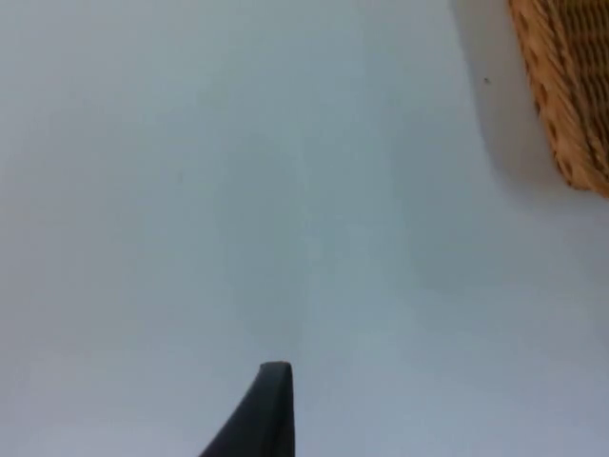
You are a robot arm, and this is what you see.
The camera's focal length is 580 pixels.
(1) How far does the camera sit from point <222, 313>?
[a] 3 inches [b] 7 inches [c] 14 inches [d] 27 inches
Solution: c
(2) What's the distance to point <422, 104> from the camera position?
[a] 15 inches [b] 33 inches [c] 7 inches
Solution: a
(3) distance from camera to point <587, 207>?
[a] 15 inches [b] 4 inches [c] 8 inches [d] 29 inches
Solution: a
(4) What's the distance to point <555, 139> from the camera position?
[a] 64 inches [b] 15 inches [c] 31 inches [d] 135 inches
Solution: b
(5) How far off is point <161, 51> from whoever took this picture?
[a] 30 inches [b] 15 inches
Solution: b
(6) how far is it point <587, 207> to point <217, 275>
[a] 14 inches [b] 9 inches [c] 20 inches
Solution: b
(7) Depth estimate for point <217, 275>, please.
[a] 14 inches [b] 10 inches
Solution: a
